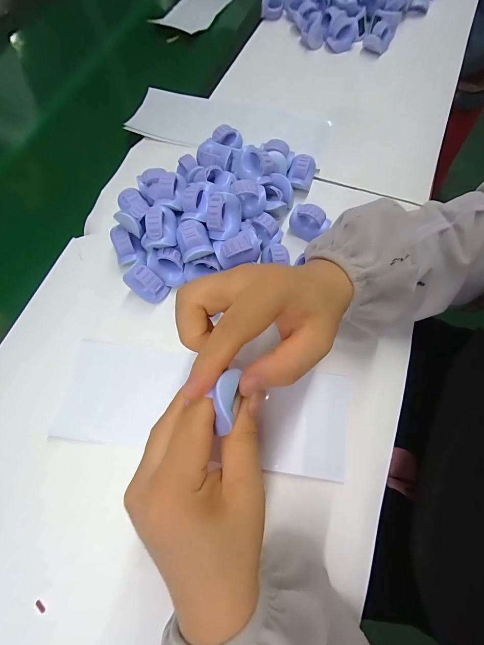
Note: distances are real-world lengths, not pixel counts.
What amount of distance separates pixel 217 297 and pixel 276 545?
0.183m

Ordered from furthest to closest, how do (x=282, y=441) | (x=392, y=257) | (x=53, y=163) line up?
(x=53, y=163), (x=282, y=441), (x=392, y=257)

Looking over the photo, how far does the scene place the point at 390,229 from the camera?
22.2 centimetres

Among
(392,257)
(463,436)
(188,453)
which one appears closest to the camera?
(188,453)

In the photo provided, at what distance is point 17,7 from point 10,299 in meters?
1.017

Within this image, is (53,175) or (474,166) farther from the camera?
(474,166)

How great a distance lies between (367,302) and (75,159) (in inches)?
48.68

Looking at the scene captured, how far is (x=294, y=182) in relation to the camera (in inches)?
12.93

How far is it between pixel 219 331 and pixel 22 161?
50.50 inches

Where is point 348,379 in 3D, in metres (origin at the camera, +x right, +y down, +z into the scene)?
(0.097, 0.052, 0.266)

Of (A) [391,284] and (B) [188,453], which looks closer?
(B) [188,453]

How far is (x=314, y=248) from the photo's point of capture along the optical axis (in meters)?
0.266

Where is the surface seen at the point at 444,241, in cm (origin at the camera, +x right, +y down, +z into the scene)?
(15.7, -6.3, 22.6)

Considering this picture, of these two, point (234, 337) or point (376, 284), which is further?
point (376, 284)

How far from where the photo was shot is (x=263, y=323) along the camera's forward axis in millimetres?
158

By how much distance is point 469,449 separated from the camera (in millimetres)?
325

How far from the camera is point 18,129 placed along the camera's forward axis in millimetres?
945

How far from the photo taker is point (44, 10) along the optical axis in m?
0.725

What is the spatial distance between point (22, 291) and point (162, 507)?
154.9 cm

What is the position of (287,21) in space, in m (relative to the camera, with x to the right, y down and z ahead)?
(0.073, -0.482, 0.468)

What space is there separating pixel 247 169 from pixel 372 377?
0.239 metres

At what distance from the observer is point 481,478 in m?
0.313

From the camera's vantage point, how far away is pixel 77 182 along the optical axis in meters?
1.124
